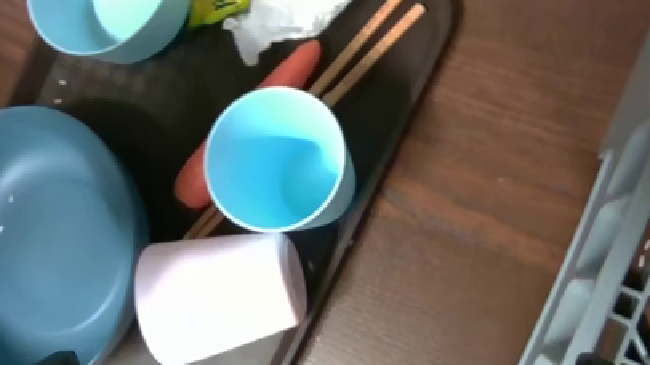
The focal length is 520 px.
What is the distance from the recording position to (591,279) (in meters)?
0.217

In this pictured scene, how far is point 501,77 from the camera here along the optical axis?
332 mm

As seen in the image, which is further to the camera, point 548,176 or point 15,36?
point 15,36

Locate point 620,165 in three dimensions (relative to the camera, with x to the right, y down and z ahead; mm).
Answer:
(144, -8, 250)

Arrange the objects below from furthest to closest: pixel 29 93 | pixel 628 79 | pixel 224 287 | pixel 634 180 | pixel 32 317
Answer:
pixel 29 93
pixel 32 317
pixel 628 79
pixel 224 287
pixel 634 180

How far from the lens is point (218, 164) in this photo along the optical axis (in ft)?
0.936

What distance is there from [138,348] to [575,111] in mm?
329

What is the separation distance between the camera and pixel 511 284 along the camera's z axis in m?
0.309

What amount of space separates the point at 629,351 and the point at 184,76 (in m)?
0.338

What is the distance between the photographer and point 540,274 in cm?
30.6

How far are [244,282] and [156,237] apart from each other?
11.7 cm

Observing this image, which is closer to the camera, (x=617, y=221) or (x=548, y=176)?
(x=617, y=221)

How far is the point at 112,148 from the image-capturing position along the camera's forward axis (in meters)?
0.395

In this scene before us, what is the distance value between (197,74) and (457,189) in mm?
204

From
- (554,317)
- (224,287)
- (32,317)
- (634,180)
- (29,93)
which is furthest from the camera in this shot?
(29,93)

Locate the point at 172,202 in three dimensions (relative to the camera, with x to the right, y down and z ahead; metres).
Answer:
(-0.109, 0.015, 0.373)

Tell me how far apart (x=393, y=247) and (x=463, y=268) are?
0.149 ft

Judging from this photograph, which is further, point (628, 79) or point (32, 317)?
point (32, 317)

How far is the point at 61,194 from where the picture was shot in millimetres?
395

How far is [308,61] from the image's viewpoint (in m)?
0.346

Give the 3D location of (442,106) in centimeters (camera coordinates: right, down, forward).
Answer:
(7.6, -4.9, 33.8)

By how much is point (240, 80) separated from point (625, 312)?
283mm

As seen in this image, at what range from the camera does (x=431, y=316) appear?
317mm
